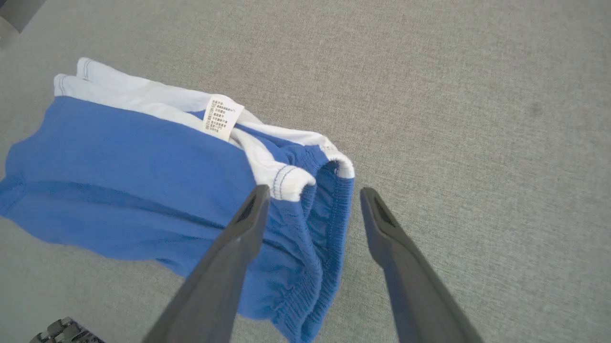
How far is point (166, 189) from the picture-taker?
15.6 centimetres

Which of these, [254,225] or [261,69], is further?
[261,69]

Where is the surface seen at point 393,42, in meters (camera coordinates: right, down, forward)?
(0.072, -0.105, 0.189)

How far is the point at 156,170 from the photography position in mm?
161

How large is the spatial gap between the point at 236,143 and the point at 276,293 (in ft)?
0.320

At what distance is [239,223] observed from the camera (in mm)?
80

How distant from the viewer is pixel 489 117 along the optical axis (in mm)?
159

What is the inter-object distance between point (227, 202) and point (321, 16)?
182 millimetres

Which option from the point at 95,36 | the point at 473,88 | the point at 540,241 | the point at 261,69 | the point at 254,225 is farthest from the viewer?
the point at 95,36

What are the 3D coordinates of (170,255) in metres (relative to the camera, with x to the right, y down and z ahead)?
(-0.093, 0.059, 0.162)

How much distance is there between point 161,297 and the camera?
0.175 metres

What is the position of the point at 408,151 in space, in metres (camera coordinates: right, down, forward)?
(0.072, -0.013, 0.162)

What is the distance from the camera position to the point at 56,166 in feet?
0.566

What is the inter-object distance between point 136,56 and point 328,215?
250 mm

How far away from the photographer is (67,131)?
185mm

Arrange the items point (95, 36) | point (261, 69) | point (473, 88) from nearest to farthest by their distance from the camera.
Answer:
point (473, 88) → point (261, 69) → point (95, 36)

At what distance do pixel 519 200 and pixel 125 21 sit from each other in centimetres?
40.1

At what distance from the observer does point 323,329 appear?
0.487 feet

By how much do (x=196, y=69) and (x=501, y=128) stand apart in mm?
246

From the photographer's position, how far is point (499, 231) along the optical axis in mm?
141

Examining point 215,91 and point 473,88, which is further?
point 215,91

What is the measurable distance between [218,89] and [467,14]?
0.218 metres
